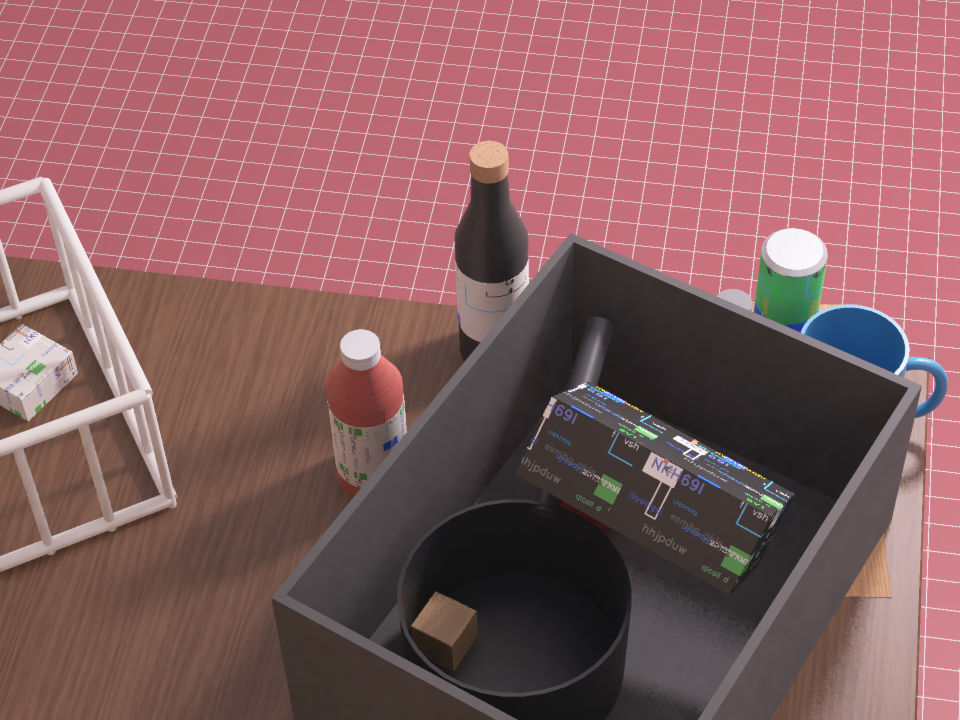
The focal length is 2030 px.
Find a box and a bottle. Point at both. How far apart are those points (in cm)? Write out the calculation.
Box: at (654, 485), depth ≈ 141.8 cm
Bottle: at (488, 248), depth ≈ 161.3 cm
Gap across the image ≈ 21.1 cm
Depth gap = 161.3 - 141.8 = 19.5 cm
Distance = sqrt(gap across the image^2 + depth gap^2) = sqrt(21.1^2 + 19.5^2) = 28.7 cm
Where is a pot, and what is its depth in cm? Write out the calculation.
Position in the image: (529, 595)
Opposite edges: (417, 543), (625, 656)
Size in the image = sqrt((625 - 417)^2 + (656 - 543)^2) = 237 px
Actual size ≈ 17.5 cm
Distance from the camera = focal length * actual size / size in the image = 2030 * 17.5 / 237 = 149.9 cm
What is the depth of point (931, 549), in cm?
235.8
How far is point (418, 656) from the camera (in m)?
1.437
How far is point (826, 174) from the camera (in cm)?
275.6
